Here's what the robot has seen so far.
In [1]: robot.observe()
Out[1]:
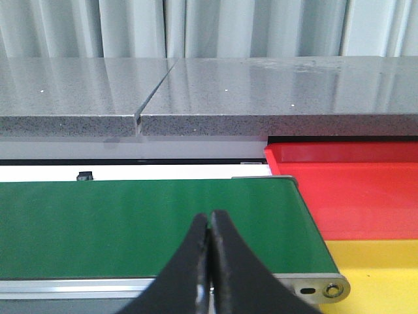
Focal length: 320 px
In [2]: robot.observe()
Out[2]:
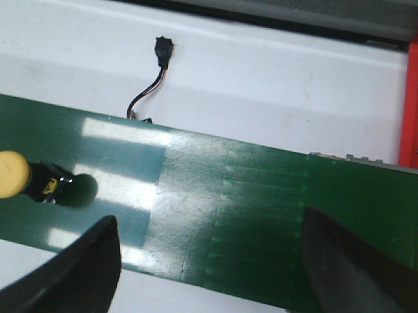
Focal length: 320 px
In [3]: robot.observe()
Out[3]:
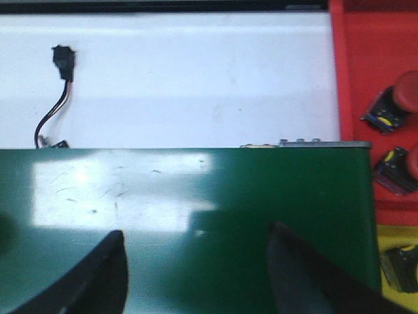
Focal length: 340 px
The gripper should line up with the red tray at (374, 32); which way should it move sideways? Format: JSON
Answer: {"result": "right"}
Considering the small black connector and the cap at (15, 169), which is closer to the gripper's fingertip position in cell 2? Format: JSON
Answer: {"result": "cap"}
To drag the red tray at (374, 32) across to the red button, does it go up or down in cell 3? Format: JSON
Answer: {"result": "down"}
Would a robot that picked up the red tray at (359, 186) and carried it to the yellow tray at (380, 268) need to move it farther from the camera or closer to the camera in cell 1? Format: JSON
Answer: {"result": "closer"}
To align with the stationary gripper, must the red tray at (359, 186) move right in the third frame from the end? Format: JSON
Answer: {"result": false}
